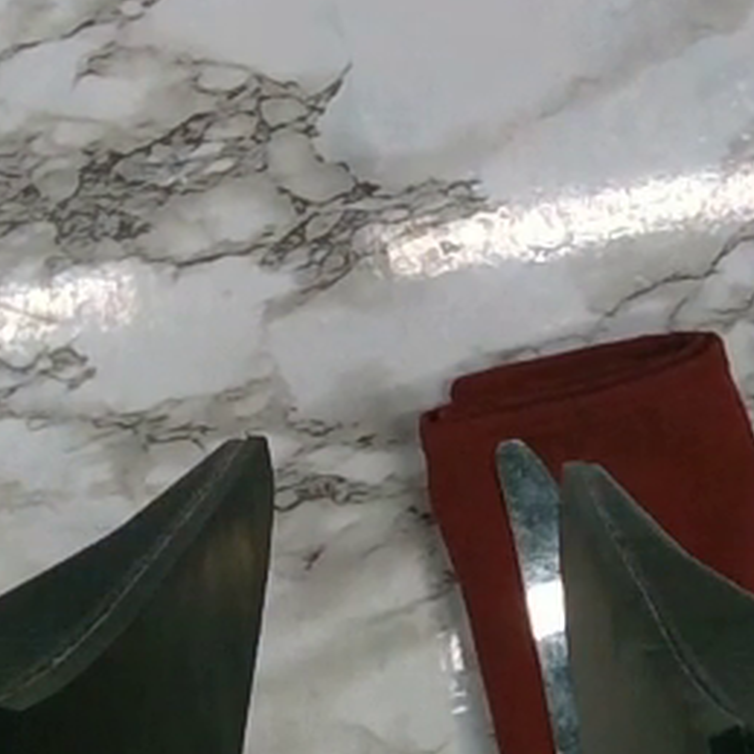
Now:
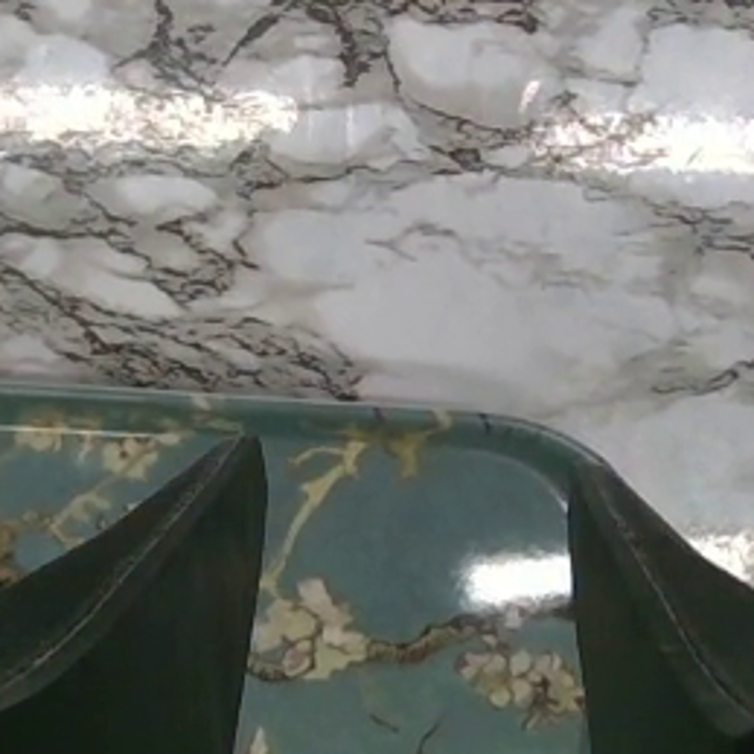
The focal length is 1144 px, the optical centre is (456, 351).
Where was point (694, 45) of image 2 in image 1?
[94, 280]
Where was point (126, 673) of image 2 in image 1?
on the gripper
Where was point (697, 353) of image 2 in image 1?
hidden
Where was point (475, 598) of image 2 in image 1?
out of view
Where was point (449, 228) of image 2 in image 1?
out of view
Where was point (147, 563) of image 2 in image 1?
on the gripper
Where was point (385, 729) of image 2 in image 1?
out of view
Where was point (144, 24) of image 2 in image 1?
out of view
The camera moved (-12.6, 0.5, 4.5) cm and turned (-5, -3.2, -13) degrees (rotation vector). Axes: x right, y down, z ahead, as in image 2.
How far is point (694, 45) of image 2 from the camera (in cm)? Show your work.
Same point in image 1: (94, 280)
Lens distortion: small
Without the rotation = (94, 280) rotated by (5, 3.2, 13) degrees = (195, 109)
Disparity in x = 195 - 694 = -499 px
Pixels from centre = 195 - 456 = -261 px
Depth = (focal length * move right - pixels from centre * move ahead) / disparity = (1144 * (-12.6) - (-261) * 4.5) / (-499) = (-14414.4 - (-1174.5)) / (-499) = -13239.9 / (-499) = 26.5 cm
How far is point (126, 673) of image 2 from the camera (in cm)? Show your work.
Same point in image 1: it moves with the camera, so can't triangulate
Depth ~ 9.2 cm
